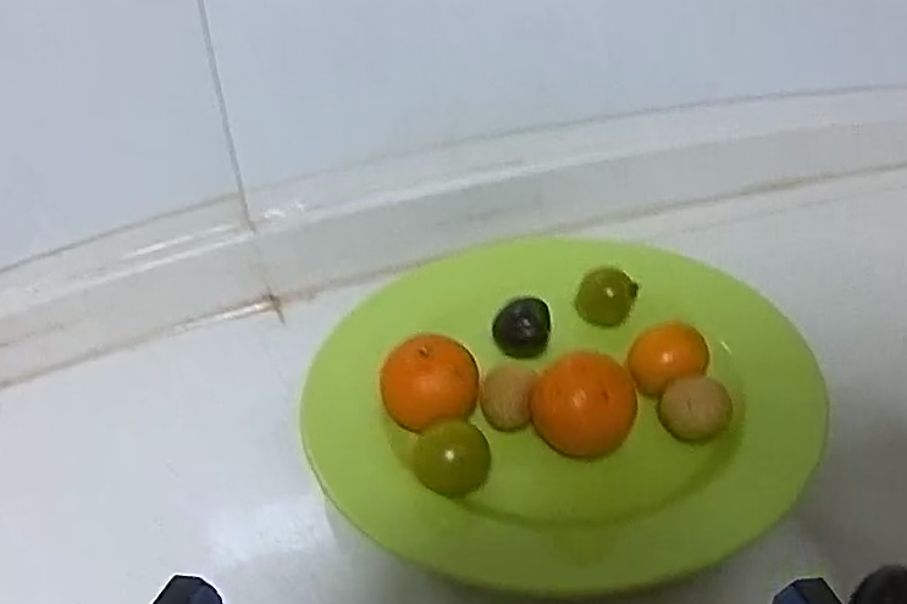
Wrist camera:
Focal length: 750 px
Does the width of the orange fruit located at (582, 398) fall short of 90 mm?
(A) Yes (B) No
A
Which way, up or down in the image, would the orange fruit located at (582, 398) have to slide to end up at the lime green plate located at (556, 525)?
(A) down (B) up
A
